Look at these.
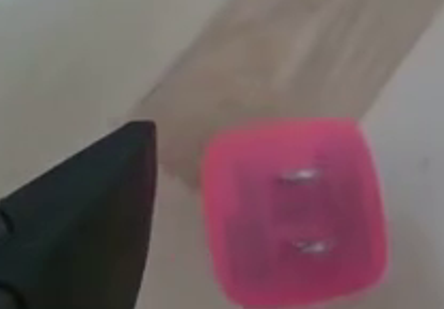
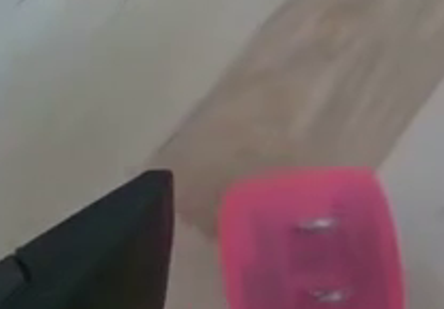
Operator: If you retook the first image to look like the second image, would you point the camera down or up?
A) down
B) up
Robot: B) up
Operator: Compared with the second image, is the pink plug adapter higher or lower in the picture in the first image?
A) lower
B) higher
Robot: B) higher
